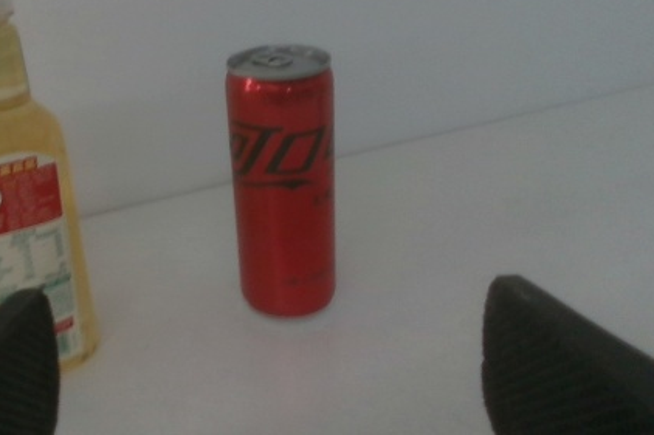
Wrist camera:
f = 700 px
Say someone nudges the juice bottle at (2, 172) straight away from the middle of the picture. Would it slide right or left?
left
To centre the juice bottle at (2, 172) by extending the frame, which side should I extend, right or left?
left
